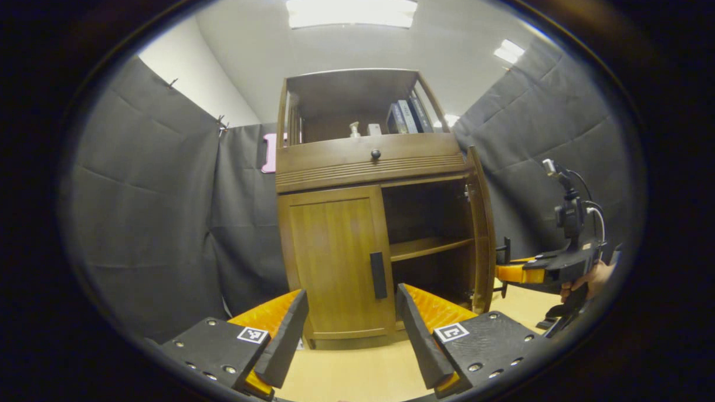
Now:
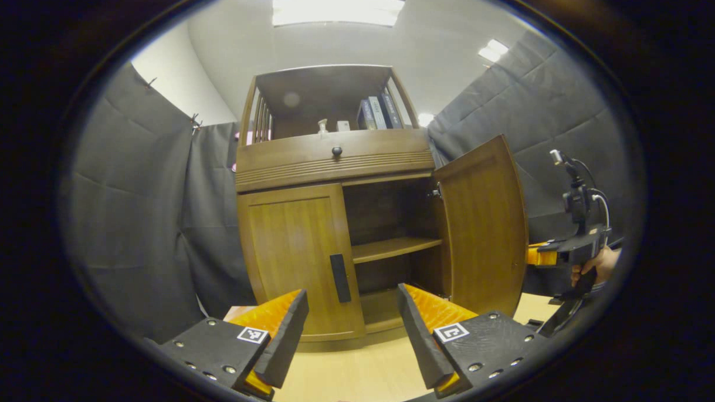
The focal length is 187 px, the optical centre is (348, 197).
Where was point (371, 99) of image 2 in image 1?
[401, 103]
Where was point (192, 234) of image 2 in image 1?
[221, 233]
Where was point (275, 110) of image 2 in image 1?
[305, 113]
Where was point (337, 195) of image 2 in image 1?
[377, 196]
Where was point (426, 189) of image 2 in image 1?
[459, 190]
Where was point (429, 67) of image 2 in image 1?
[449, 69]
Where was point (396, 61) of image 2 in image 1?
[417, 63]
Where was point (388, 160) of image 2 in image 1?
[423, 163]
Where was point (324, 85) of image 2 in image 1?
[354, 89]
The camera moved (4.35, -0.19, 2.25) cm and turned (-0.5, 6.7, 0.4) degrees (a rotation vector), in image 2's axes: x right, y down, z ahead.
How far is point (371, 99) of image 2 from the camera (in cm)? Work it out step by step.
In image 1: (401, 103)
Lens distortion: too large to triangulate
Depth by eye ≈ 70.3 cm
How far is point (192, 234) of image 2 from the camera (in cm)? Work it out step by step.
In image 1: (221, 233)
Lens distortion: too large to triangulate
Depth by eye ≈ 73.2 cm
